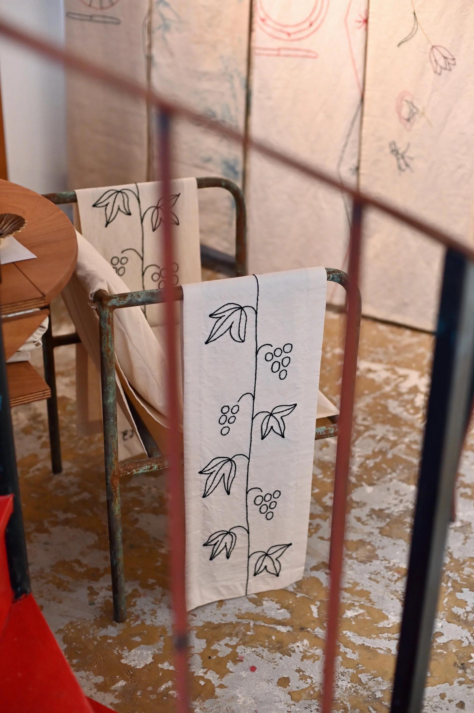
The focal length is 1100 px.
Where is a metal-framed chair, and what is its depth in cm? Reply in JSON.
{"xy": [108, 381], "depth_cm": 203.2}
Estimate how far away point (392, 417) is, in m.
2.91
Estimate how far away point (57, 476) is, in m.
2.63
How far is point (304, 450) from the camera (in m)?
2.15
